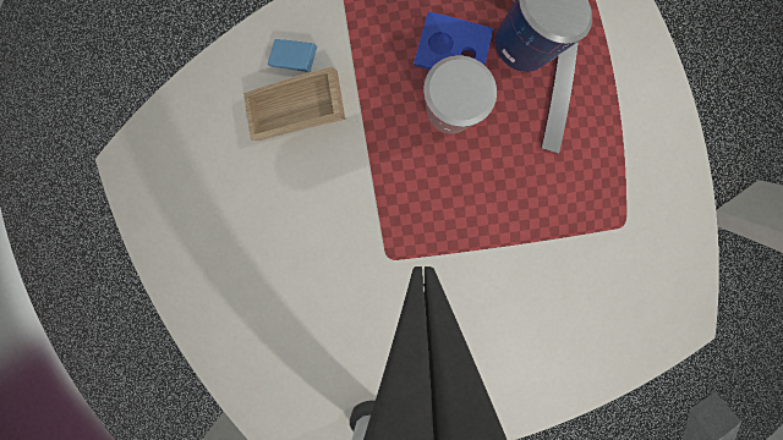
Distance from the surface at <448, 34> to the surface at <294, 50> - 18 centimetres
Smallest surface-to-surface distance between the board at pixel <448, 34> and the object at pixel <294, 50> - 12 centimetres
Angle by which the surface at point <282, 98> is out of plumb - 89 deg
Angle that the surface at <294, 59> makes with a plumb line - 90 deg
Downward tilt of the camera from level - 75 deg
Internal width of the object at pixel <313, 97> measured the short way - 5 centimetres
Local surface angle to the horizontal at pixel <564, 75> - 0 deg
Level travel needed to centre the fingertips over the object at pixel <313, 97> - 19 centimetres
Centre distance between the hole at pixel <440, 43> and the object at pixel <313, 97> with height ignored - 18 centimetres
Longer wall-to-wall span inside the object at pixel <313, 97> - 10 centimetres
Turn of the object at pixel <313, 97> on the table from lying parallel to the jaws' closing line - 10 deg
